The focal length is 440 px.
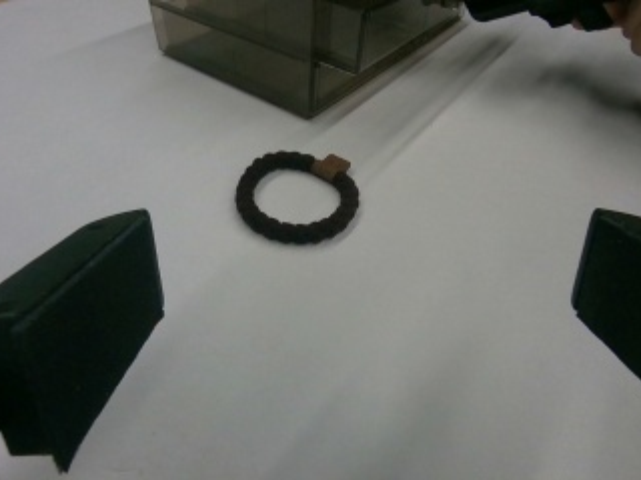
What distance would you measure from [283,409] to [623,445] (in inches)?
4.47

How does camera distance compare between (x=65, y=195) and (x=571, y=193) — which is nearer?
(x=65, y=195)

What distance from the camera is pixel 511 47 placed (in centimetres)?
36.3

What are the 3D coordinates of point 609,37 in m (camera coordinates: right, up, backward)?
(0.271, 0.191, -0.394)

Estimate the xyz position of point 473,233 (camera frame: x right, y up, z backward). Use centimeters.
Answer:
(7.3, 0.3, -20.5)

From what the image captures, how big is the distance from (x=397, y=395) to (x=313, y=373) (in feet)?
0.098

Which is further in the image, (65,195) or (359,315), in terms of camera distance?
(65,195)

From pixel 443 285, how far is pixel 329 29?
5.85 inches

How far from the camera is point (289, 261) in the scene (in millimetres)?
188

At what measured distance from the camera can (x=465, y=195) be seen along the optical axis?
0.734 ft

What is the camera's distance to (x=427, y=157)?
0.805 ft

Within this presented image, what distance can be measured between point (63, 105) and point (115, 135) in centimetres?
4.8

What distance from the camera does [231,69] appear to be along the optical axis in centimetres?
27.5

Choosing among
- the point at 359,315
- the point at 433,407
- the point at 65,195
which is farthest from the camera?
the point at 65,195

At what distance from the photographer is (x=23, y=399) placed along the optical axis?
62 millimetres

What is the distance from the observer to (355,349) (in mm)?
160

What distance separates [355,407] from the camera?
145 millimetres

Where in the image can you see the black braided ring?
(297,199)
